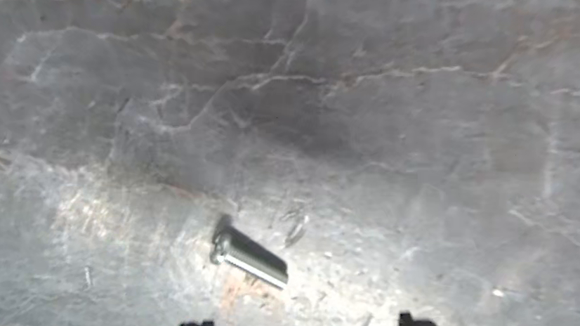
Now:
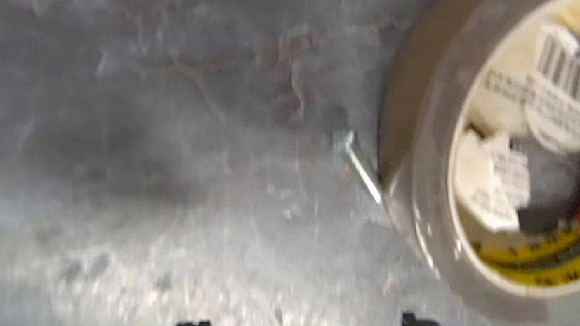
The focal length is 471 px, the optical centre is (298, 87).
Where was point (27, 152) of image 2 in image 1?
out of view
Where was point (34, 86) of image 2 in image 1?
out of view
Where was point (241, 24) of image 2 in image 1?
out of view
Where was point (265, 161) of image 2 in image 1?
out of view
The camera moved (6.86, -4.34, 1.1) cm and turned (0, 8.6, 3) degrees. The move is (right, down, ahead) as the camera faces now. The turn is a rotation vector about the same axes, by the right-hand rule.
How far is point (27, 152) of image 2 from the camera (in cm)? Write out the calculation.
Same point in image 1: out of view, so can't triangulate
Depth ≈ 10.6 cm
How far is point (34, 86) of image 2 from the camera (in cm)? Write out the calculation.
Same point in image 1: out of view, so can't triangulate
Depth ≈ 10.4 cm
